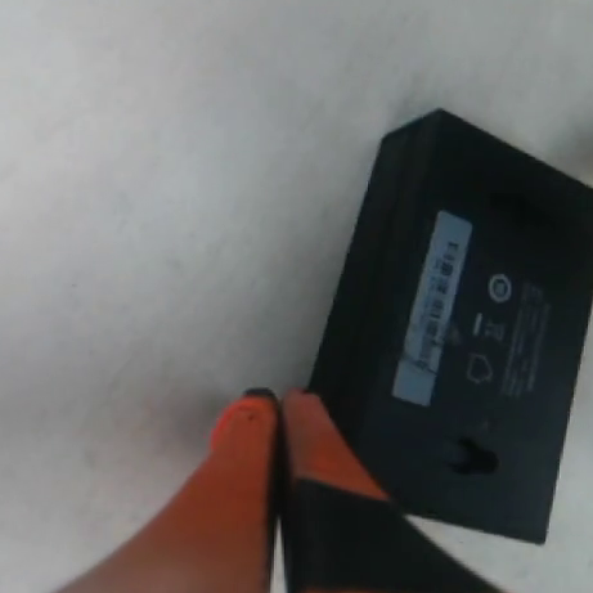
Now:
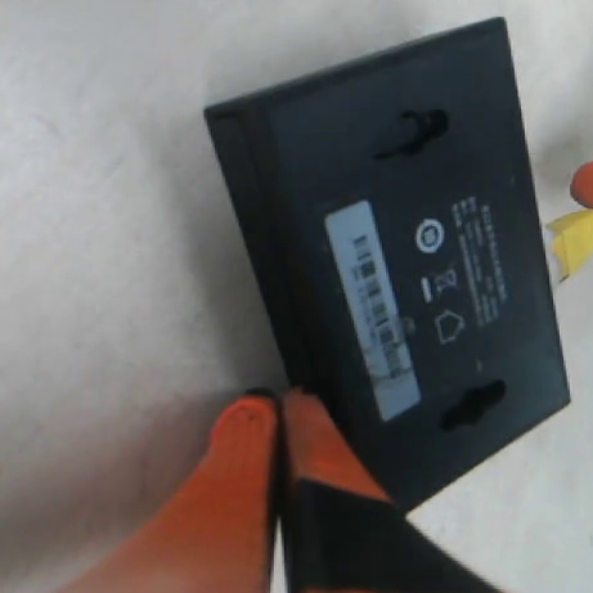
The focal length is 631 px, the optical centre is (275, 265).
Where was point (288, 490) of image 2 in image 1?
on the gripper
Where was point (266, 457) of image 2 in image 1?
on the gripper
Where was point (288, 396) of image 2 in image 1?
on the gripper
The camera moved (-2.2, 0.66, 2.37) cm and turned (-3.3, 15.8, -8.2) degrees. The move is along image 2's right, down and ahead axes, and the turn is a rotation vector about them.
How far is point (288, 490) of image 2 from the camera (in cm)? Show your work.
Same point in image 1: it moves with the camera, so can't triangulate
Depth by eye: about 9.7 cm
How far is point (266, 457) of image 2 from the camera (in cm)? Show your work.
Same point in image 1: it moves with the camera, so can't triangulate
Depth by eye: about 9.1 cm
